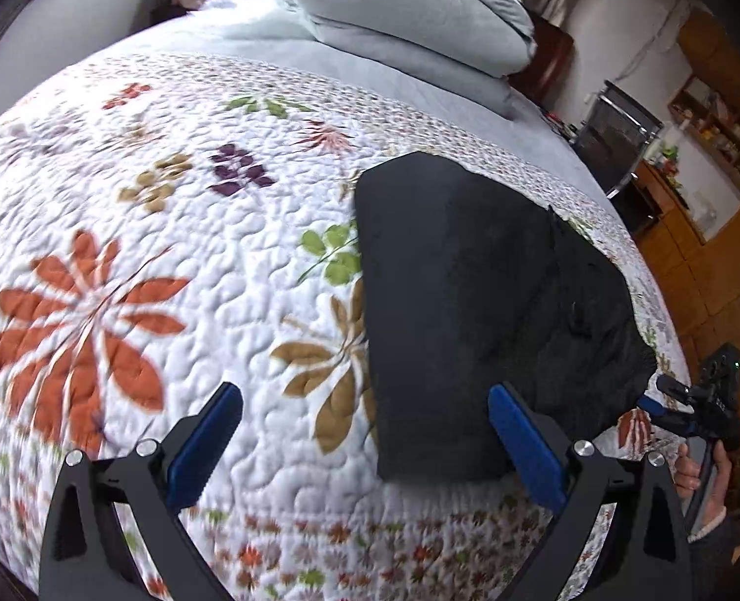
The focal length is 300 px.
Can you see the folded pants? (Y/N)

Y

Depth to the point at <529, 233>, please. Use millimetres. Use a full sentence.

The estimated depth of the point at <529, 233> from the camera is 216 mm.

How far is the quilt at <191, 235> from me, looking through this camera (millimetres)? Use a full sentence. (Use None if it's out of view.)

The quilt at <191, 235> has a depth from the camera of 201 mm.

